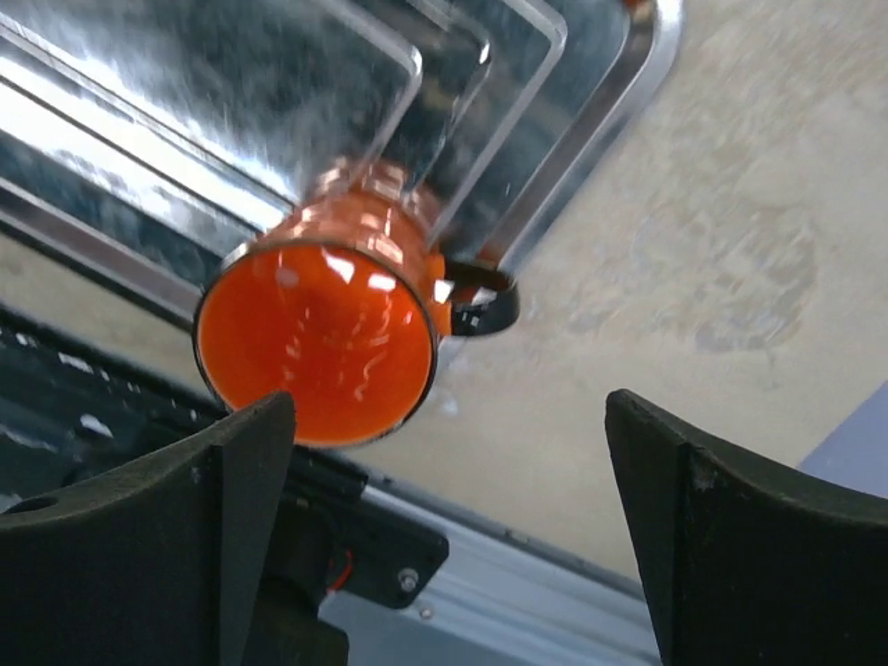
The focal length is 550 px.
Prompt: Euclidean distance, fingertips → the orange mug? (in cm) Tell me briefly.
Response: Looks like 13.9 centimeters.

